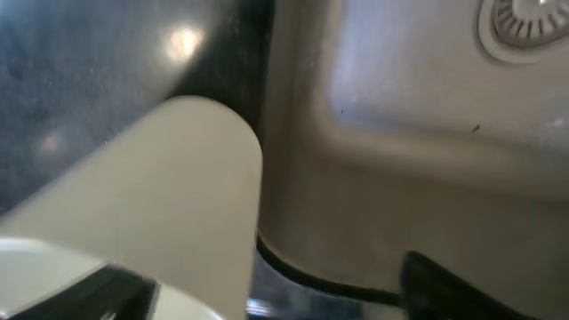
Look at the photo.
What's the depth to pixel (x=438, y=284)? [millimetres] 69 millimetres
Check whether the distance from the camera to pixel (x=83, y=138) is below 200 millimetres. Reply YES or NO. YES
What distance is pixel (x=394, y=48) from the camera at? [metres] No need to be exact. 0.12 metres
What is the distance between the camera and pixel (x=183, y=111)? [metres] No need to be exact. 0.12 metres
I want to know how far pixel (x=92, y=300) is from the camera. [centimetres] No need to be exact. 6 centimetres
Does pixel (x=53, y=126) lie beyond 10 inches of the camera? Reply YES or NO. NO
